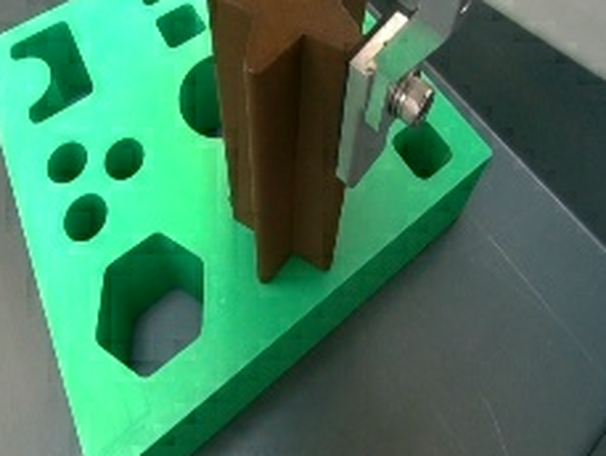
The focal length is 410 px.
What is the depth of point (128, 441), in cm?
16.1
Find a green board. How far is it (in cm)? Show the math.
Position in the image: (104, 102)
Opposite edges: (32, 20), (315, 342)
Apparent size = √((315 − 32)² + (342 − 20)²) = 429 px
Real size ≈ 23.7 cm
Depth = focal length × real size ÷ apparent size = 410 × 23.7 ÷ 429 = 22.7 cm
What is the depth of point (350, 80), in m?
0.109
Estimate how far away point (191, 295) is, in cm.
23.6
